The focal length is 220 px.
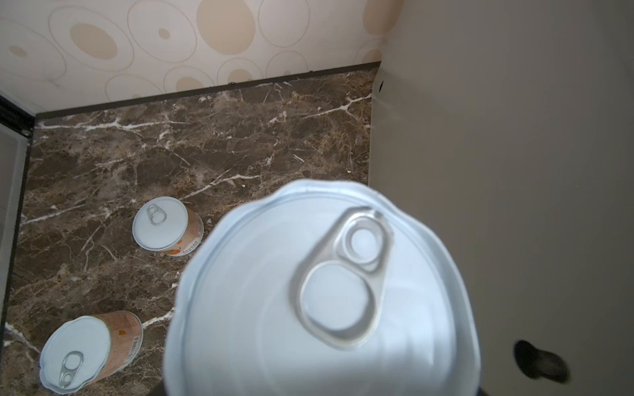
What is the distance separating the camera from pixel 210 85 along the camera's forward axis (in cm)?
51.2

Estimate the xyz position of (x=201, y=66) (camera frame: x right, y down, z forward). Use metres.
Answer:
(-0.238, -0.261, 0.470)

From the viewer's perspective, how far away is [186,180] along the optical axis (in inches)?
16.18

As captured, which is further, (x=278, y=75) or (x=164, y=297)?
(x=278, y=75)

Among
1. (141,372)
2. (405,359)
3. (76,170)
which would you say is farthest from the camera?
(76,170)

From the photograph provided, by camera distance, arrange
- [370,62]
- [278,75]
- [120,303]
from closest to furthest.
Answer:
[120,303]
[278,75]
[370,62]

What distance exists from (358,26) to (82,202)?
2.059ft

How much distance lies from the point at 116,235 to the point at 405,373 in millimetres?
470

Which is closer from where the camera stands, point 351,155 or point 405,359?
point 405,359

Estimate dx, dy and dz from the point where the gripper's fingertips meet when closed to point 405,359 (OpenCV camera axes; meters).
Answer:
(0.028, -0.005, -0.027)

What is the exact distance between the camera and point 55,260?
351 millimetres

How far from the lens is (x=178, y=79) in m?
0.479

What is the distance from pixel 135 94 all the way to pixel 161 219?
1.075 ft

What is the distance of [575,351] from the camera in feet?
0.302

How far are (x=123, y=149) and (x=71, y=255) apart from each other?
18.7cm

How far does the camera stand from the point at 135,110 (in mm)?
451

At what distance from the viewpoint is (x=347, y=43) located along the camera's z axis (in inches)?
20.51

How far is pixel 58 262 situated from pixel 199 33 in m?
0.435

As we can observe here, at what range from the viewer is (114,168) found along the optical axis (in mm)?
408

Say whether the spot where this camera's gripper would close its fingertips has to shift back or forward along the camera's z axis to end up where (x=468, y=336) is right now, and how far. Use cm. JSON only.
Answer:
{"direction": "back", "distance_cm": 3.2}

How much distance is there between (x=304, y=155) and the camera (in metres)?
0.449

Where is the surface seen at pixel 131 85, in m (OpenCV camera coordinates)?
(-0.379, -0.219, 0.461)

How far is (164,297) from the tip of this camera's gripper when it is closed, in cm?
35.5

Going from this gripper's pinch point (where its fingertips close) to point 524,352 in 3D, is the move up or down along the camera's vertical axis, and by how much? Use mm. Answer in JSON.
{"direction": "down", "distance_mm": 22}

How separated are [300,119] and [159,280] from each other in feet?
1.230

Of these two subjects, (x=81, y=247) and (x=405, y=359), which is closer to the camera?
(x=405, y=359)

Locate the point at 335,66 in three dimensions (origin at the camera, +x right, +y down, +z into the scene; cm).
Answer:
(5.4, -31.3, 56.5)
